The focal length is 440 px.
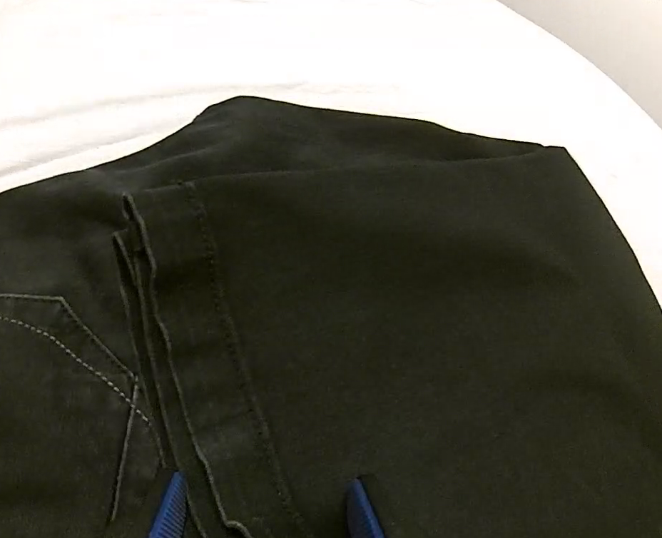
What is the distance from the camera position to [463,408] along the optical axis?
13.5 cm

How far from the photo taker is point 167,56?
27.0cm

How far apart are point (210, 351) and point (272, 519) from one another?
53mm

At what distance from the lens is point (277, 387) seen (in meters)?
0.12

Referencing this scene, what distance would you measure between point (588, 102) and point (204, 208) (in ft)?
1.52

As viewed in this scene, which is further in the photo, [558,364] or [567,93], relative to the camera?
[567,93]

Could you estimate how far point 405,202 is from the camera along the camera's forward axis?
0.569ft

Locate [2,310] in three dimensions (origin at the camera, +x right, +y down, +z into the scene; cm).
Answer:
(-11.0, 0.8, 11.8)

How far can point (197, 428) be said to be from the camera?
0.370 feet

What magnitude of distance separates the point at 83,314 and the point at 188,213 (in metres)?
0.05

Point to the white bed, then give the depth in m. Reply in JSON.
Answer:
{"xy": [120, 48], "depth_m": 0.275}

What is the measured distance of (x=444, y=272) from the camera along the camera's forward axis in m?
0.16

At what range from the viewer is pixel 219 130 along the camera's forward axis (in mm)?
186

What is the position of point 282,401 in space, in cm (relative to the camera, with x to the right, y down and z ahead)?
(-1.4, 3.8, 12.3)

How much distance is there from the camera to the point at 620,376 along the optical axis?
161 millimetres

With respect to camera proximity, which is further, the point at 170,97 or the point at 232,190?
the point at 170,97

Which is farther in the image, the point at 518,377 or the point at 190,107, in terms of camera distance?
the point at 190,107

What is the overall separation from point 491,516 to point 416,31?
42.9 centimetres
